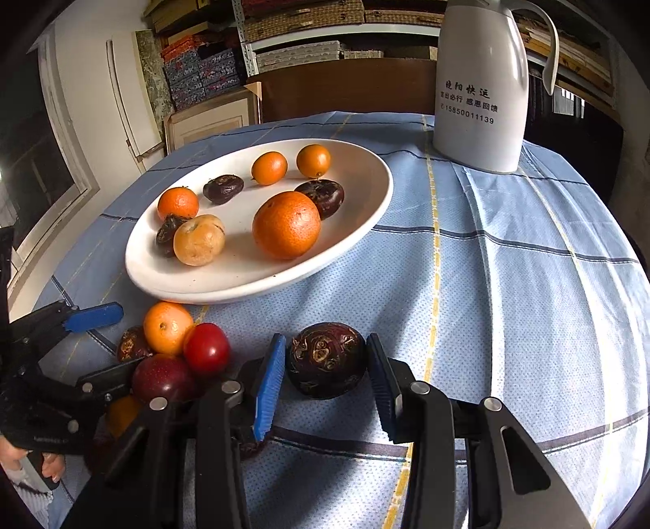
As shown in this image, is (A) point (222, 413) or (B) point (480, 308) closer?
(A) point (222, 413)

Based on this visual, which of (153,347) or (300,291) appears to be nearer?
(153,347)

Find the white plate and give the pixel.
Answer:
(354, 228)

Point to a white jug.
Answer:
(479, 81)

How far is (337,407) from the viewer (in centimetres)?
11.4

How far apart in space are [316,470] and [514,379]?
118mm

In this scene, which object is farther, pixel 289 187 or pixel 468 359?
pixel 289 187

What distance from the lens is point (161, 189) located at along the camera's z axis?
0.351 m

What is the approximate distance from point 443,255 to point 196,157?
1.665 feet

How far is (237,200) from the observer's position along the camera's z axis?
24.9 centimetres

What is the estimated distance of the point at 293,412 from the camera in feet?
0.377

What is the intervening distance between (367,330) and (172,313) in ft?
0.384

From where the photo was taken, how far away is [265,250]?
0.162 m

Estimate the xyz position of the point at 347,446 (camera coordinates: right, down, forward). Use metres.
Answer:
(0.010, 0.080, 0.100)

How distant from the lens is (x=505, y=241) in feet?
0.570

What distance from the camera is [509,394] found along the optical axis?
0.099 meters

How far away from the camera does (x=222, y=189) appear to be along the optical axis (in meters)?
0.238

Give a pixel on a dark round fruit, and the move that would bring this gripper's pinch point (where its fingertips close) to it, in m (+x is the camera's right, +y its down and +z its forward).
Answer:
(327, 360), offset (-0.001, 0.000, -0.023)

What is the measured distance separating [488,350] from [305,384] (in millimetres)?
105

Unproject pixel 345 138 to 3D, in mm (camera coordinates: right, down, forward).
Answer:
(32, -228, 365)
